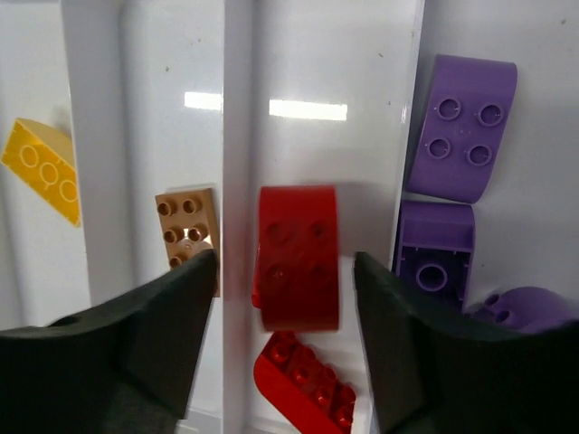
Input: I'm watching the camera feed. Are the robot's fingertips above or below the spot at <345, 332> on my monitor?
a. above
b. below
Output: a
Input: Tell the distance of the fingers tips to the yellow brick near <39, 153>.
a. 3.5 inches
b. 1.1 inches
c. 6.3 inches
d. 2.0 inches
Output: c
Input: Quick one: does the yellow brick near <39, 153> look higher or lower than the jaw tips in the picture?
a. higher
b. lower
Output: a
